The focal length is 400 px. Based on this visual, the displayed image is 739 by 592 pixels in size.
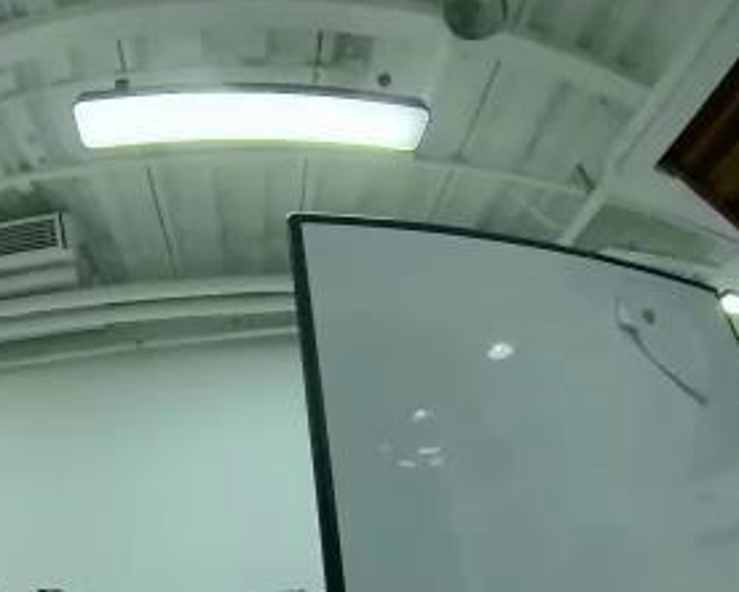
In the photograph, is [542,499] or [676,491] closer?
[542,499]

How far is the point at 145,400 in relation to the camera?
2.01 meters

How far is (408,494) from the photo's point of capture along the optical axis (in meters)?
0.45

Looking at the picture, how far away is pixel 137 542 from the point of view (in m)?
1.52

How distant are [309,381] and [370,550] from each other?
0.22 metres

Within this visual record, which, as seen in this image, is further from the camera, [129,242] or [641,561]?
[129,242]

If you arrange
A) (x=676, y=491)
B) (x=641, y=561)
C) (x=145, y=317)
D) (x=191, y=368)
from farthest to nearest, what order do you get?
1. (x=191, y=368)
2. (x=145, y=317)
3. (x=676, y=491)
4. (x=641, y=561)

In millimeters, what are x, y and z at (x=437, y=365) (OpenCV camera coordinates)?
(98, 96, 578)

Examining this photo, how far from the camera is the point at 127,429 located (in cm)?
188.4

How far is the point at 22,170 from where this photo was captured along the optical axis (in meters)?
1.54

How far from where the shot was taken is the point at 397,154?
5.882 feet

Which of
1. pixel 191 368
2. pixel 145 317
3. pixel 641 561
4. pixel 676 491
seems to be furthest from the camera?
pixel 191 368

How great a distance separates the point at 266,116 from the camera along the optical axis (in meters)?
1.36

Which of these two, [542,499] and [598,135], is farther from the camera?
[598,135]

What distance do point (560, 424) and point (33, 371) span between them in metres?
2.75

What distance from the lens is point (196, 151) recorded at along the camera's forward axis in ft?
5.06

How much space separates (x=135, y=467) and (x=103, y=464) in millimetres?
192

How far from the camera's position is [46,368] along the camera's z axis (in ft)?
6.63

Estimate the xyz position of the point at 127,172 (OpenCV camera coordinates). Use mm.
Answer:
(-1074, -630, 1749)

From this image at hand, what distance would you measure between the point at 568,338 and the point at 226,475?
1.77m

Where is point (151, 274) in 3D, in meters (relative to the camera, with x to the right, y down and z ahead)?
(-1.271, -0.188, 2.268)

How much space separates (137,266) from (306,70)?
54.96 inches

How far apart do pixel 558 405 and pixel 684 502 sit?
0.32 m
